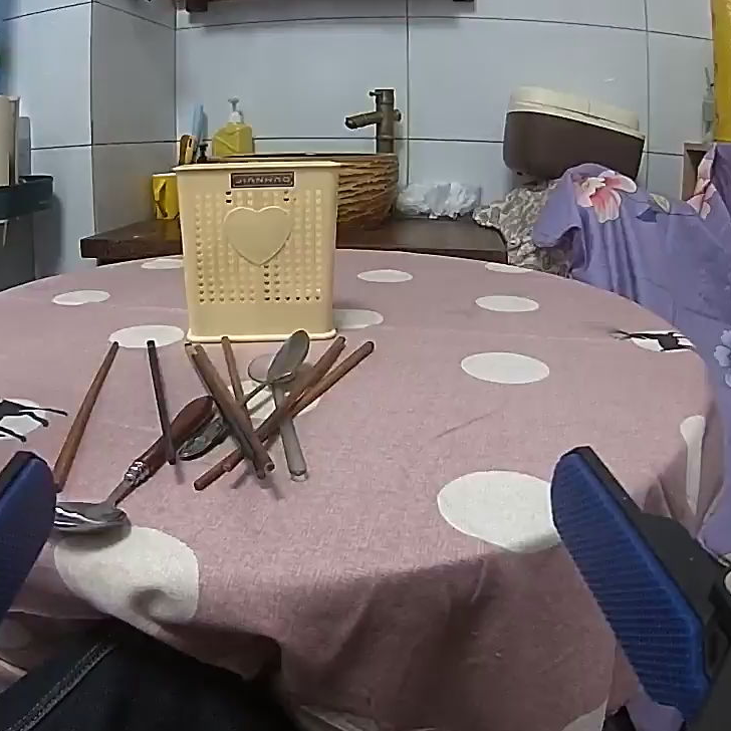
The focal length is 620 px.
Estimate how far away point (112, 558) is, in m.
0.24
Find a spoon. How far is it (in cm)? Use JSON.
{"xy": [280, 371], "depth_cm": 43.3}
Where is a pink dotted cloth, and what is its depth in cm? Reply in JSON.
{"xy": [409, 596], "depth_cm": 23.6}
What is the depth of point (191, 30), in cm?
147.5
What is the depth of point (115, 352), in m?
0.51
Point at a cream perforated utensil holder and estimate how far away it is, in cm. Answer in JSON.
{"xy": [258, 221], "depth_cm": 51.7}
